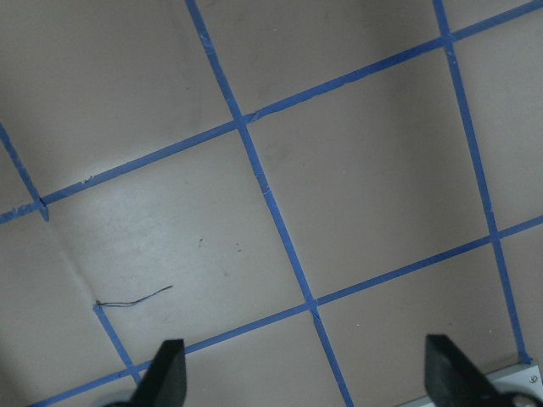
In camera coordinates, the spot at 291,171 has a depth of 45.1 centimeters.
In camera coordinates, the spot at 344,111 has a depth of 43.6 centimeters.
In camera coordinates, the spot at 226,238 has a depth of 46.8 centimeters.
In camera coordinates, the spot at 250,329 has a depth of 50.1 centimeters.
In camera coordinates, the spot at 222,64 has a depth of 41.7 centimeters.
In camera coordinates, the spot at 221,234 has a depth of 46.6 centimeters.
